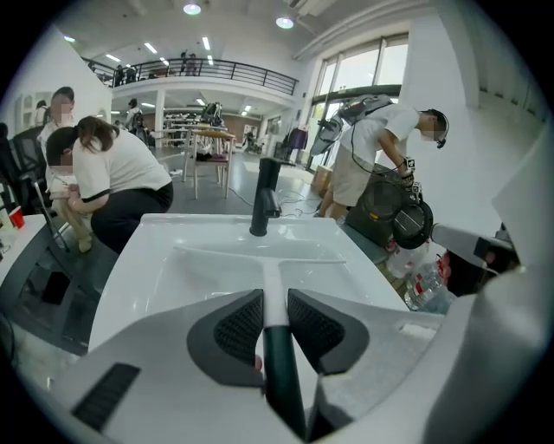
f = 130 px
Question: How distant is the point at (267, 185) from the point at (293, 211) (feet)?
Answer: Roughly 4.4 feet.

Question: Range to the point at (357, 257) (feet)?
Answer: The point at (357, 257) sits about 1.1 feet away.

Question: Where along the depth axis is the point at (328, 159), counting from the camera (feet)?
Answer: 10.9 feet.

